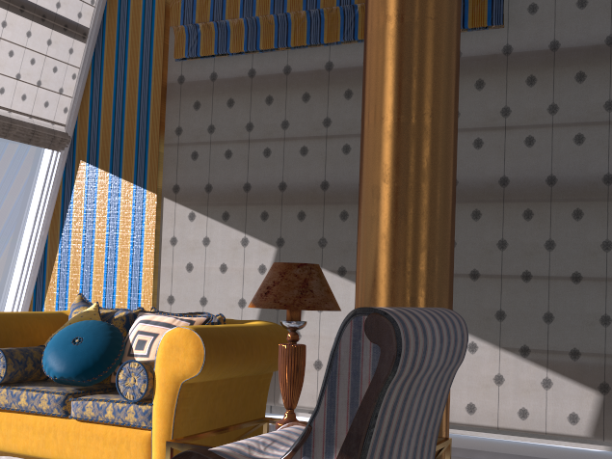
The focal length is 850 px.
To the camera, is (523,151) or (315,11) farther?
(315,11)

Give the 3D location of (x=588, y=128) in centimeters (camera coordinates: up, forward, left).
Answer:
(65, 563, -183)

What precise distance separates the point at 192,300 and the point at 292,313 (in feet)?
9.50

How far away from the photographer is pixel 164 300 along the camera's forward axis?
6.90m

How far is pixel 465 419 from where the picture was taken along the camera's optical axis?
19.1ft

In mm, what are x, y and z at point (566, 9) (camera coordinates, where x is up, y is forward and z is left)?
(1459, 5757, -1722)

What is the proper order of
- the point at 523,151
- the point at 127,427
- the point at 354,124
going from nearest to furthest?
1. the point at 127,427
2. the point at 523,151
3. the point at 354,124

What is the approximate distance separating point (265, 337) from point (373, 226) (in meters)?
0.98

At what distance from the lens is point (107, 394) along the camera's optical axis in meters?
4.64

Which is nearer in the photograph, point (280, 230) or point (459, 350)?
point (459, 350)

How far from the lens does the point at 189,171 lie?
690 centimetres

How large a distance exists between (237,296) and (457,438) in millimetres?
1983

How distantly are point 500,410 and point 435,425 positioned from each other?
9.66 feet

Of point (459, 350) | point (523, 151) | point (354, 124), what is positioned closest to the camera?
point (459, 350)

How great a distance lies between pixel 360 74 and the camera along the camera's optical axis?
250 inches

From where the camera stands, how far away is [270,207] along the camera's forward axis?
6562 mm

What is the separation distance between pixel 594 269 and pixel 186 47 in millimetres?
3585

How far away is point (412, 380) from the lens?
2.53m

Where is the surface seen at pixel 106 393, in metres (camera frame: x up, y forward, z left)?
(-0.92, 4.71, 1.11)

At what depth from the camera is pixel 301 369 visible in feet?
13.1

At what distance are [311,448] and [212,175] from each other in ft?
15.0

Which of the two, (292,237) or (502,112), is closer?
(502,112)

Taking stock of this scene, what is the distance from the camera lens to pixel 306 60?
21.4 ft
